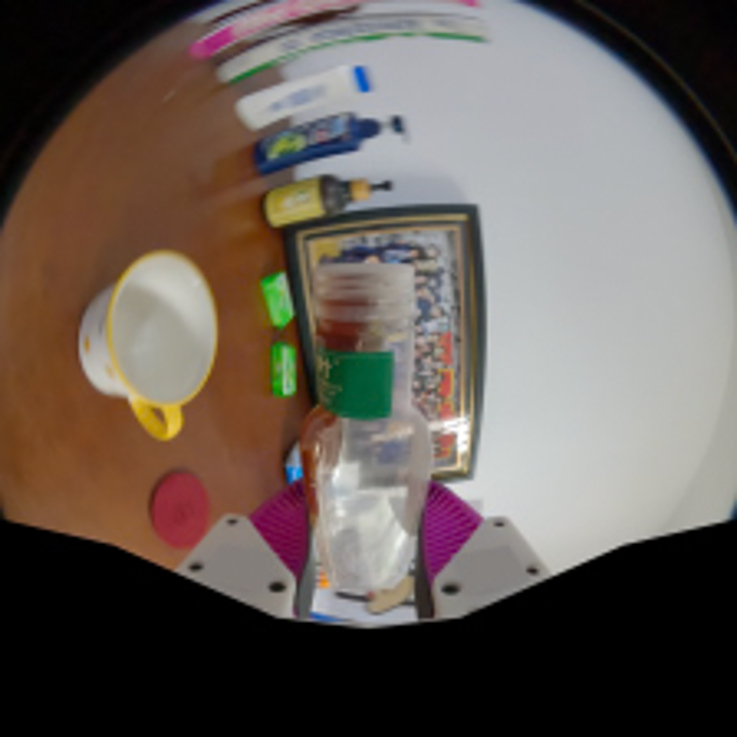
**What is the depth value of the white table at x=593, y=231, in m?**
It's 0.426 metres away.

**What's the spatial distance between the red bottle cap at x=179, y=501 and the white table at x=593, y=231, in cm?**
84.0 centimetres or so.

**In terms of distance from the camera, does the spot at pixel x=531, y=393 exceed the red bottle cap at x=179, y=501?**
Yes.

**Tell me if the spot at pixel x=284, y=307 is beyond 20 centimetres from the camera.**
Yes.

